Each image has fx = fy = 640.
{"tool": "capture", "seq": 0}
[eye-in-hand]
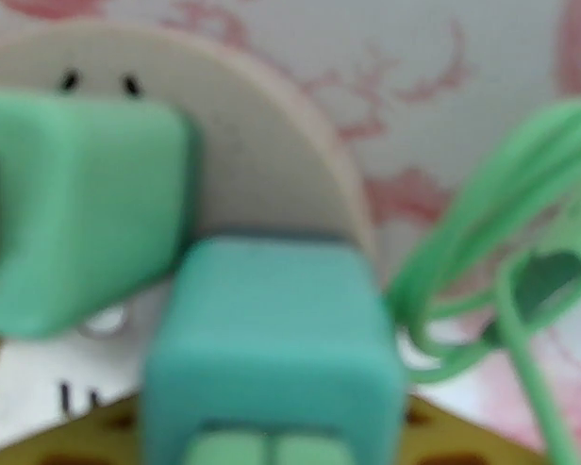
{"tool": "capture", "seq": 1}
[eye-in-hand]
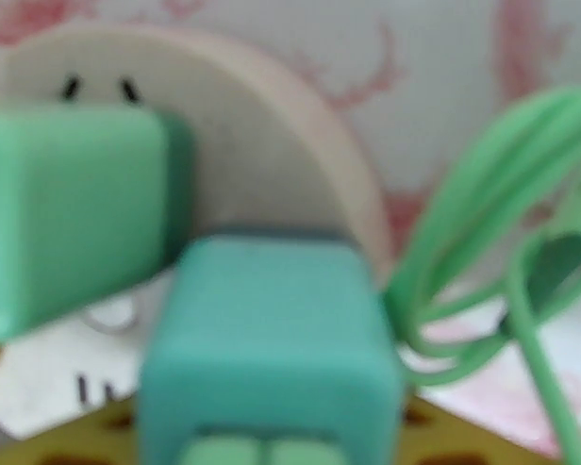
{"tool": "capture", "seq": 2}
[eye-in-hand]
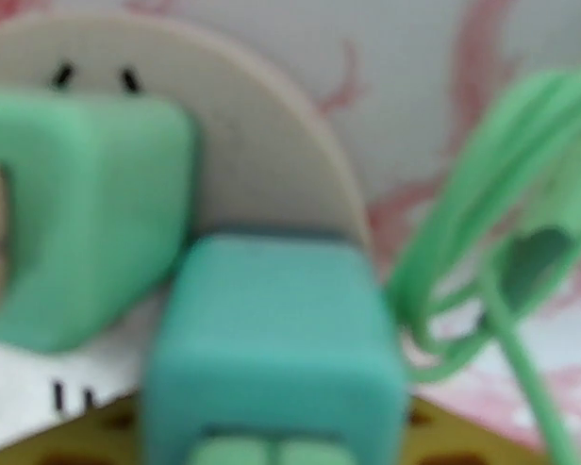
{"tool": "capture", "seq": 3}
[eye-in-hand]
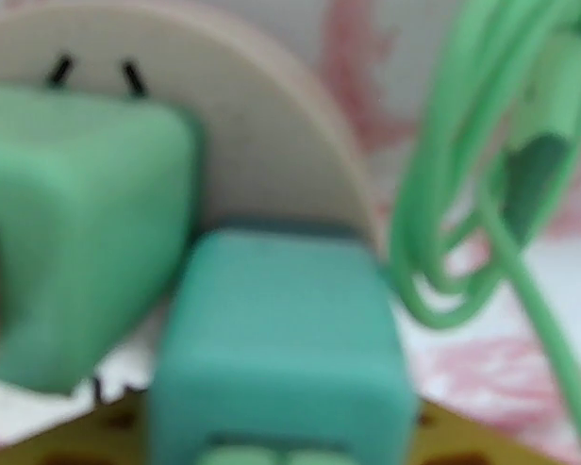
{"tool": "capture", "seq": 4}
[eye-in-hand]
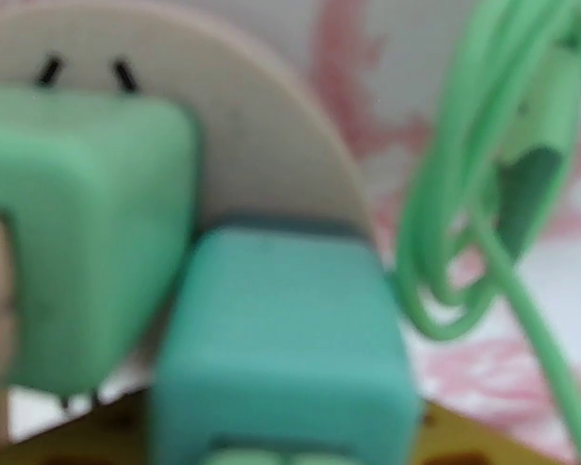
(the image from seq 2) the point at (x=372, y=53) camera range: 12 cm.
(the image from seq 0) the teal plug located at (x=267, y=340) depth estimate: 6 cm.
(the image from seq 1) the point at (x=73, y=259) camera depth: 8 cm.
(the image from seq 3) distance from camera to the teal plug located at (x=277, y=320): 7 cm.
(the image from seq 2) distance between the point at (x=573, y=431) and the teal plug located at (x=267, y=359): 12 cm.
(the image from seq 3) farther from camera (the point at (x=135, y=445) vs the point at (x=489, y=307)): The point at (x=489, y=307).
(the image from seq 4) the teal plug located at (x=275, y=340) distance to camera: 6 cm.
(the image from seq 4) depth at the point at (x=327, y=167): 10 cm.
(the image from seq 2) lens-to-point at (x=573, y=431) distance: 14 cm.
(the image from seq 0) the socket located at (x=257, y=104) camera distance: 10 cm.
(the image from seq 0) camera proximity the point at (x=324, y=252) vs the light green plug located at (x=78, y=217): The light green plug located at (x=78, y=217).
